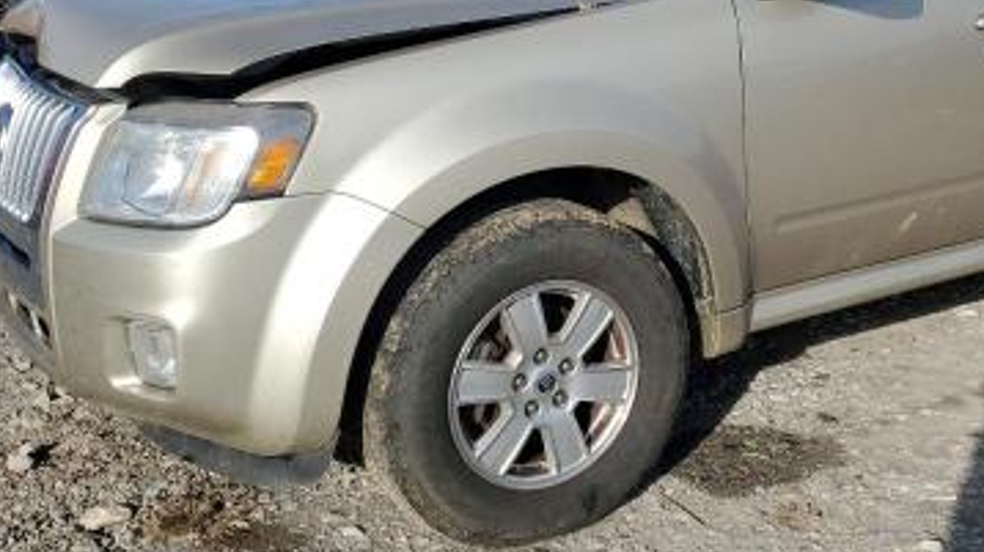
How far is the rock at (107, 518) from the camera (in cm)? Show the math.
Opposite edges: (77, 520), (131, 516)
Real size ≈ 13.5 cm
Apparent size = sqrt((131 - 77)^2 + (520 - 516)^2) = 54 px
Focal length ≈ 1410 px
Depth = focal length * real size / apparent size = 1410 * 13.5 / 54 = 352.5 cm
